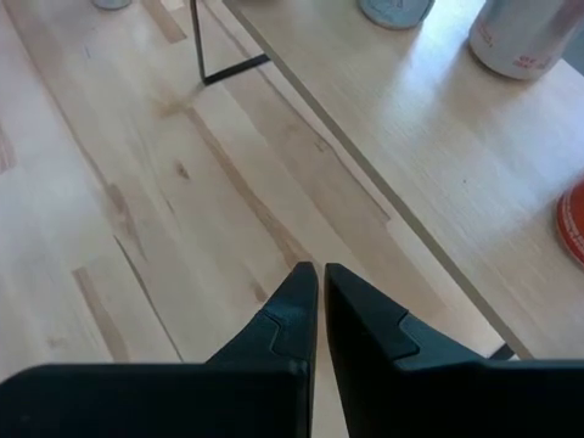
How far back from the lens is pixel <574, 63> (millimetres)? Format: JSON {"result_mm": 1788}
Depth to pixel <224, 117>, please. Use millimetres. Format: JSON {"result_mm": 424}
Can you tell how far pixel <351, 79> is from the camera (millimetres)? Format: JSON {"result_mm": 270}
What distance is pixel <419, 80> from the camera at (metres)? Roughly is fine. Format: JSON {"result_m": 0.28}
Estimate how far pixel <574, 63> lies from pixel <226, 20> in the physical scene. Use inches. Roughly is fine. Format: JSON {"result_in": 77}
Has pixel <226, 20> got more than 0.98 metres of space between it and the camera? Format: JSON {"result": false}
